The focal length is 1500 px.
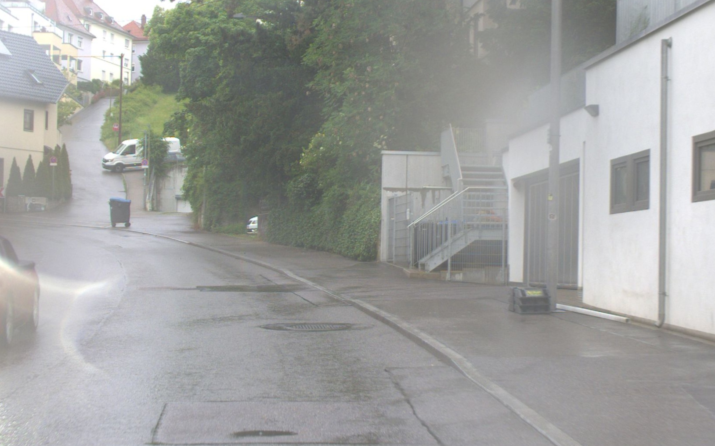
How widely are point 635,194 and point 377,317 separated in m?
4.08

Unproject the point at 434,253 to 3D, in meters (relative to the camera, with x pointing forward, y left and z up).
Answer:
(34.89, -1.77, -0.70)

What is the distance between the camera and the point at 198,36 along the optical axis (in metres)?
66.5

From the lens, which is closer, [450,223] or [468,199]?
[468,199]

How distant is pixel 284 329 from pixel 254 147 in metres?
31.0

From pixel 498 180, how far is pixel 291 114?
601 inches

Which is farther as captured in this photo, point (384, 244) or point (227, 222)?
point (227, 222)

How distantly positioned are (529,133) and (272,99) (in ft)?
42.5

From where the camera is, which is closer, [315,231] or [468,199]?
[468,199]

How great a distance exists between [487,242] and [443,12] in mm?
9524

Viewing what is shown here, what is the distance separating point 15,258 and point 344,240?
93.6 feet

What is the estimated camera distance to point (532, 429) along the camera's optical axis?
33.7 feet

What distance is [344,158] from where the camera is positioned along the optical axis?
4506 cm

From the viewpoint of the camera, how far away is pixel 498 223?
34.9 meters

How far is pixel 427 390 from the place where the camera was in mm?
12695

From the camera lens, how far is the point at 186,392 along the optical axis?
12.4 metres

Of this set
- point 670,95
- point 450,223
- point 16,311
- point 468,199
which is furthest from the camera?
point 450,223

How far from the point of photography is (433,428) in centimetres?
1072

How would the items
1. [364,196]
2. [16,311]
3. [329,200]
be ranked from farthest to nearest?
[329,200] → [364,196] → [16,311]

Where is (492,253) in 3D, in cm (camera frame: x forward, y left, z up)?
(3317, -299, -67)

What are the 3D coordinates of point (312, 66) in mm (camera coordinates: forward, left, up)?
(50132, 1513, 5187)

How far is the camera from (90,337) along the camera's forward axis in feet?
58.7

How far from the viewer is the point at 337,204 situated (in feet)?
141
